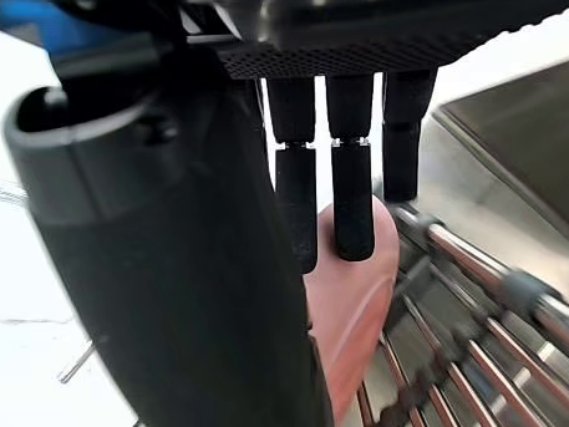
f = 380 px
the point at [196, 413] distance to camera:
6.5 centimetres
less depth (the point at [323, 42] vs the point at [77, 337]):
the point at [323, 42]
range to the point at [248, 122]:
6.4 centimetres
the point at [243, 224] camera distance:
6.0 centimetres
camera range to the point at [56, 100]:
5.2 centimetres
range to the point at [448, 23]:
5.3 centimetres
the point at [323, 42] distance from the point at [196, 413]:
6.3 centimetres
